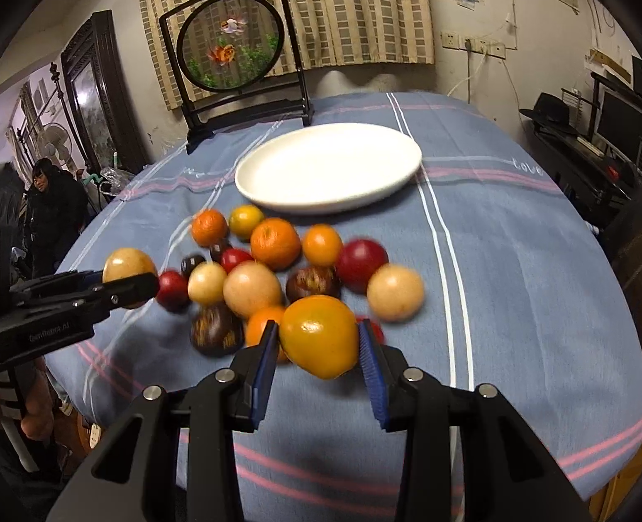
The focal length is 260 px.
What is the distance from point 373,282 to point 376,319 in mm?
31

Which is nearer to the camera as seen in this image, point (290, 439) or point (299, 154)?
point (290, 439)

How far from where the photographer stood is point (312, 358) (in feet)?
0.35

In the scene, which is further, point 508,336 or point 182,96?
point 182,96

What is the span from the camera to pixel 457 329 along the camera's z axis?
0.16 metres

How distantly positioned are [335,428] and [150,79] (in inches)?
72.74

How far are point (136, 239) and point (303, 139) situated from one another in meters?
0.33

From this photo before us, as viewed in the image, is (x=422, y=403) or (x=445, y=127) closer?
(x=422, y=403)

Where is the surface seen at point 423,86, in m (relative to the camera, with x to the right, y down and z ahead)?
(0.491, -0.835, 0.940)

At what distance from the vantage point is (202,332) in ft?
0.57

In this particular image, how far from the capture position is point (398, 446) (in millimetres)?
115

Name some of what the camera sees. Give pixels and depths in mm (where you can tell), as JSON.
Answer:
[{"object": "blue striped cloth", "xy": [510, 248], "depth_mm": 194}, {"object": "empty white plate", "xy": [327, 167], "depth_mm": 351}, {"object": "framed goldfish screen", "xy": [233, 49]}, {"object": "yellow-orange fruit", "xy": [320, 334], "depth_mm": 107}, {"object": "person", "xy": [54, 207]}]

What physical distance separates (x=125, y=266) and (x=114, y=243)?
311 mm

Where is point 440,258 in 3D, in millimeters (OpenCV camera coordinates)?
(105, -3, 206)

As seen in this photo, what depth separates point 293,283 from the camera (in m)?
0.19

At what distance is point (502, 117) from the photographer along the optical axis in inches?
35.69

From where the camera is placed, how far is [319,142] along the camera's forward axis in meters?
0.41

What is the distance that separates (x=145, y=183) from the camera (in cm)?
48.5
